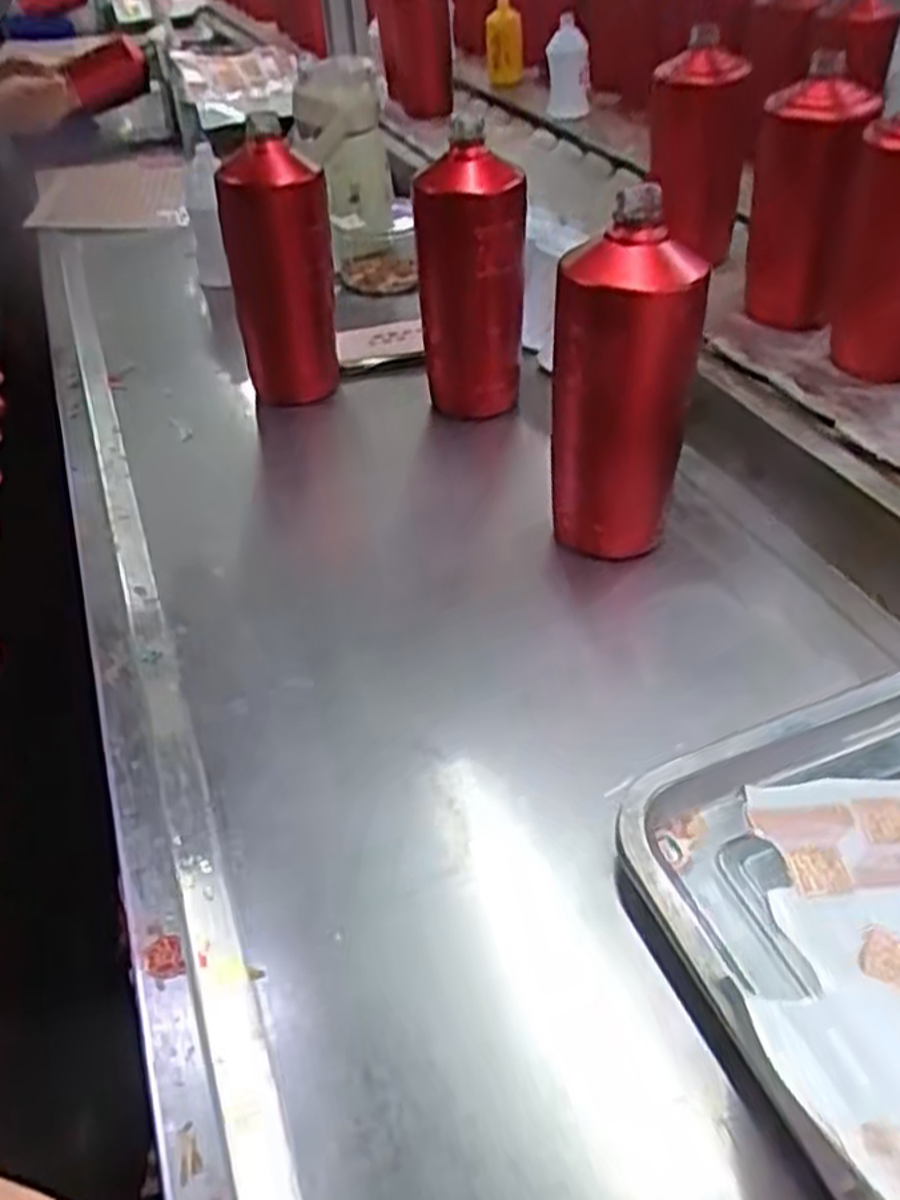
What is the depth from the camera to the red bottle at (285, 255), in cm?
77.8
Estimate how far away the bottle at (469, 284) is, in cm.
73.2
